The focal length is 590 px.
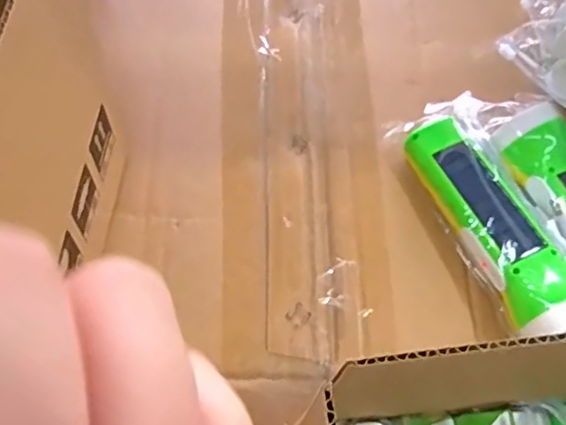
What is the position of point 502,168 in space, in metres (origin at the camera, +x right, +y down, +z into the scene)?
(0.151, -0.030, 0.406)

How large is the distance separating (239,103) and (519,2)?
0.270 metres

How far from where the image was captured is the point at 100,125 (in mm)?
364

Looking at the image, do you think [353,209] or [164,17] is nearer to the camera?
[353,209]

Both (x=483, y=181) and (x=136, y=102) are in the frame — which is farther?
(x=136, y=102)

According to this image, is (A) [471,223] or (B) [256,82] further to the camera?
(B) [256,82]

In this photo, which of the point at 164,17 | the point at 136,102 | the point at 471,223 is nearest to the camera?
the point at 471,223

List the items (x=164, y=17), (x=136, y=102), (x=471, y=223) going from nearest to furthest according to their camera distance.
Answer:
(x=471, y=223), (x=136, y=102), (x=164, y=17)

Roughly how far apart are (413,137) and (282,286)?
0.464 ft

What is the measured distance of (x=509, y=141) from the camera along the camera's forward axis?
41.3 cm

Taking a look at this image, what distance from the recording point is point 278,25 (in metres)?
0.504

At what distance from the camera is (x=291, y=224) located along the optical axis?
411 millimetres

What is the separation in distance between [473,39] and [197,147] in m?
0.259

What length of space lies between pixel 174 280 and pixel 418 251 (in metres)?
0.170

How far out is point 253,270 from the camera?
0.398 m

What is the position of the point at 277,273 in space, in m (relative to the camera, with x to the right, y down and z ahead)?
(-0.004, 0.041, 0.395)

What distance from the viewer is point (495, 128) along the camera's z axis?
42.3 centimetres

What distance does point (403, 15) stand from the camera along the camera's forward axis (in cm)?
52.0

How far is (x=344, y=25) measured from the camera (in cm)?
50.8

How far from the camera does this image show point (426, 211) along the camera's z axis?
0.425 meters

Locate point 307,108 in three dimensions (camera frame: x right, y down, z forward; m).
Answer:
(0.019, -0.082, 0.461)

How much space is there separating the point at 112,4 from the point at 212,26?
89 millimetres

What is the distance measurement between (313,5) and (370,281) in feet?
0.850
